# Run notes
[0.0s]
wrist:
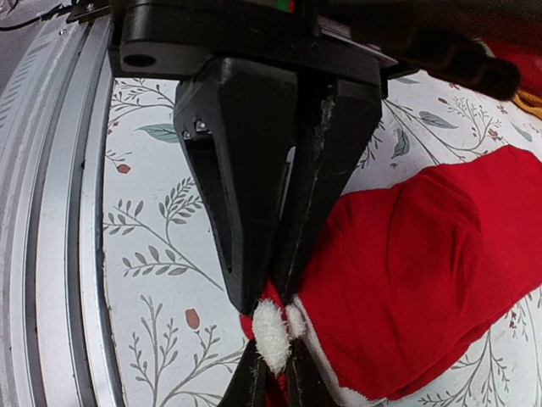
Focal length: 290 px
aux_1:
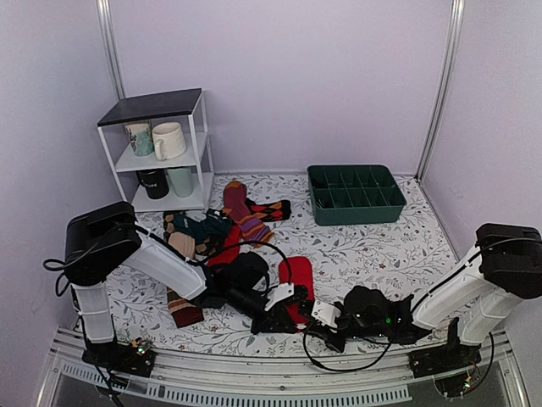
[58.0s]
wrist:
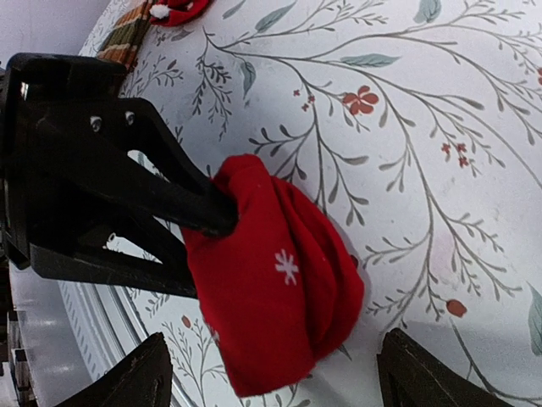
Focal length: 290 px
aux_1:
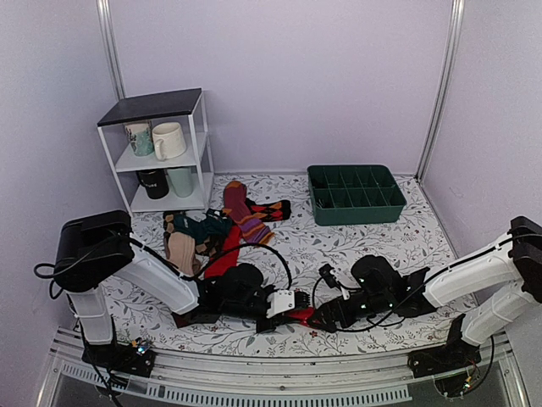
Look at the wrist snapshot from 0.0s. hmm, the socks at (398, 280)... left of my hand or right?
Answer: right
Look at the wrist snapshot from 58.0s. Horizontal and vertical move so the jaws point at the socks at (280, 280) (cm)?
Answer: right: 0.1; up: 2.7
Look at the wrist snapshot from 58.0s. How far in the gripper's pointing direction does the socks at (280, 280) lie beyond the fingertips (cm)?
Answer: 0.8
